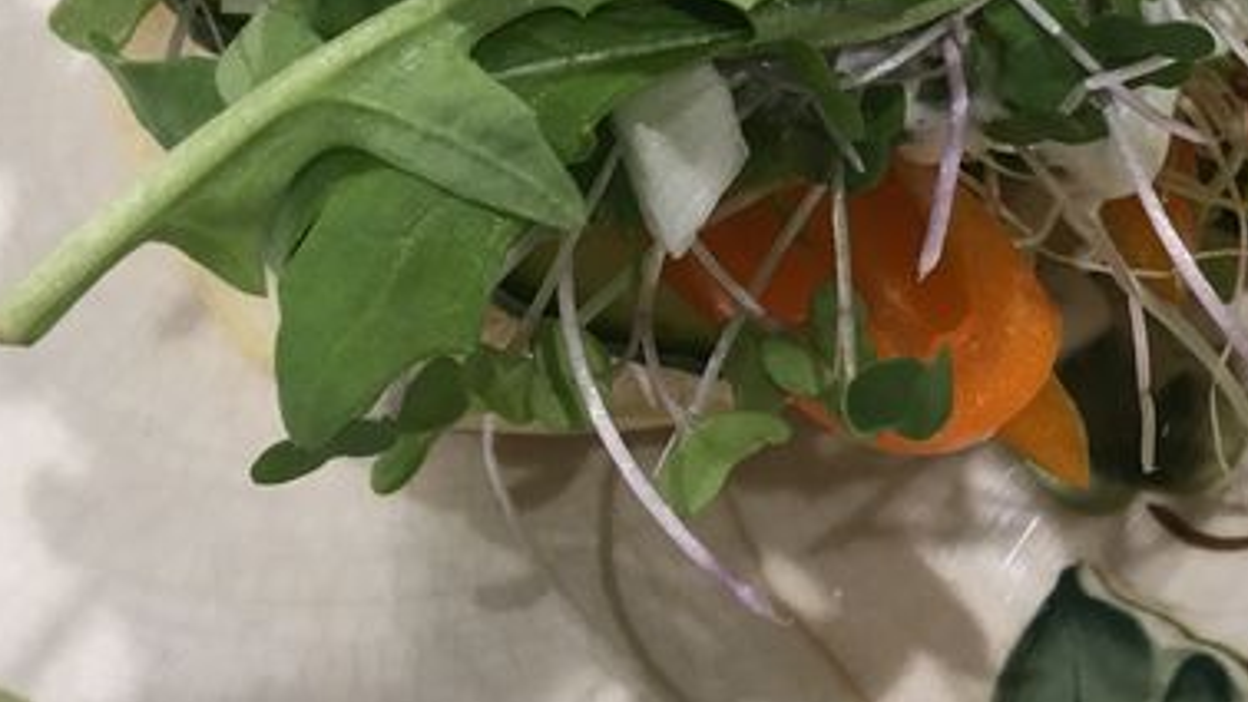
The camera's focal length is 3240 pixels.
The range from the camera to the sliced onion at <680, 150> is 22 cm.
